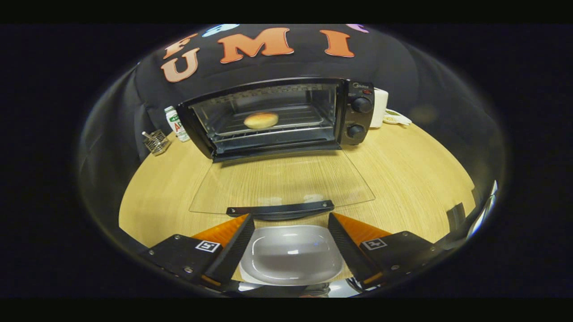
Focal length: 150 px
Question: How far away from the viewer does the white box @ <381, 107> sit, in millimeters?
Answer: About 327 mm.

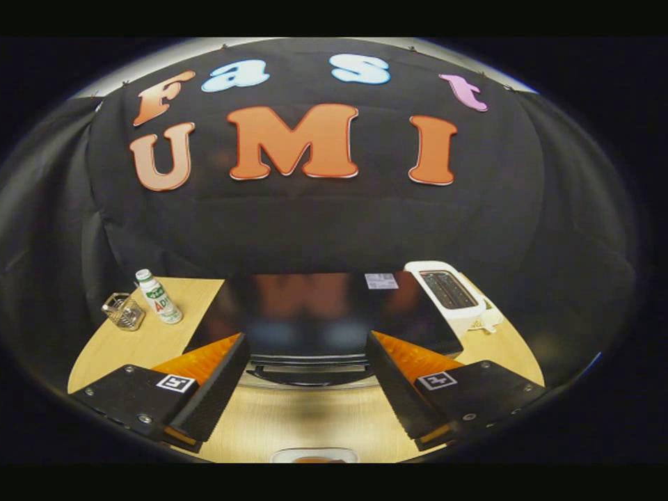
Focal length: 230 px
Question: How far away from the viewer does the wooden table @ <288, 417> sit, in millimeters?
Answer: About 282 mm.

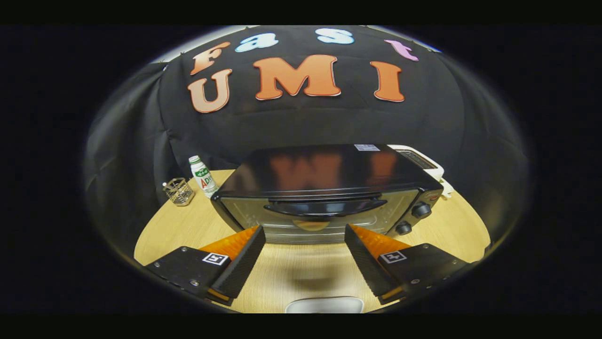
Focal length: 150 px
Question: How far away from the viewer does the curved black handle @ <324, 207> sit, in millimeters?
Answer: About 189 mm.

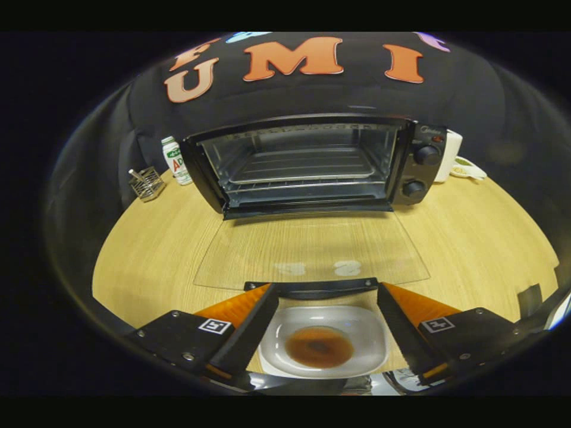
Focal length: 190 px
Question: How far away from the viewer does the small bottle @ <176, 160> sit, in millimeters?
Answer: About 512 mm.

